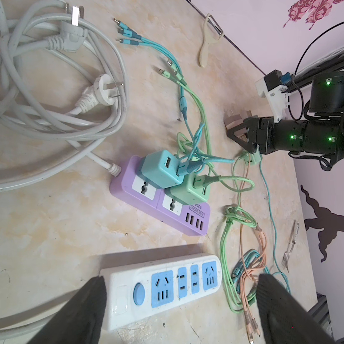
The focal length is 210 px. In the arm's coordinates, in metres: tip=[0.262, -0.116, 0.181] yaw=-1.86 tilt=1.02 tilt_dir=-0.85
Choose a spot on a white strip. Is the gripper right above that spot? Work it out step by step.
White strip: pixel (161, 289)
Going straight down, the gripper lands at: (67, 266)
Gap right in the image ≈ 0.103 m
Gap up in the image ≈ -0.028 m
Image right, in the arm's axes = (cos(yaw), sin(yaw)) = (cos(-1.86), sin(-1.86)) = (-0.285, -0.958)
Image up, in the arm's axes = (-sin(yaw), cos(yaw)) = (0.958, -0.285)
Move = gap right × image right + gap up × image up = 0.103 × (-0.285, -0.958) + (-0.028) × (0.958, -0.285) = (-0.056, -0.091) m
Target = tip + move = (0.262, -0.116) + (-0.056, -0.091) = (0.206, -0.207) m
Distance to move = √((-0.056)² + (-0.091)²) = 0.107 m
Lined up (within 0.02 m)? 0.107 ≥ 0.02, so no
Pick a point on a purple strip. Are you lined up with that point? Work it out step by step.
Purple strip: pixel (169, 199)
Going straight down, the gripper lands at: (67, 266)
Gap right in the image ≈ 0.110 m
Gap up in the image ≈ 0.076 m
Image right, in the arm's axes = (cos(yaw), sin(yaw)) = (cos(-1.86), sin(-1.86)) = (-0.285, -0.958)
Image up, in the arm's axes = (-sin(yaw), cos(yaw)) = (0.958, -0.285)
Move = gap right × image right + gap up × image up = 0.110 × (-0.285, -0.958) + 0.076 × (0.958, -0.285) = (0.041, -0.127) m
Target = tip + move = (0.262, -0.116) + (0.041, -0.127) = (0.303, -0.243) m
Distance to move = √(0.041² + (-0.127)²) = 0.133 m
Lined up (within 0.02 m)? 0.133 ≥ 0.02, so no
